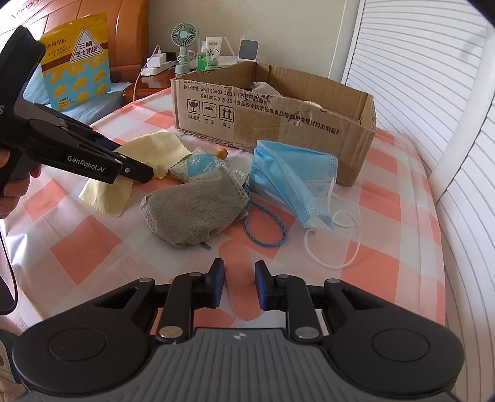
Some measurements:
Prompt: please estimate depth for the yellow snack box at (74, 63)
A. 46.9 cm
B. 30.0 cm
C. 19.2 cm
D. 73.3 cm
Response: A

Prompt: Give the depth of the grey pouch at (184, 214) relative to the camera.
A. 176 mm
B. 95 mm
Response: A

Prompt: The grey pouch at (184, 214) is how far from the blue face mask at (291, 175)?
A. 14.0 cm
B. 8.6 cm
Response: B

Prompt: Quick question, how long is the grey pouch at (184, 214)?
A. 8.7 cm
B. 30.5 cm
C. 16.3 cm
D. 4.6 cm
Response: A

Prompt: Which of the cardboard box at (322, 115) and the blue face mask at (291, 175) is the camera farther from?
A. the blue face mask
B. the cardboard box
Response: B

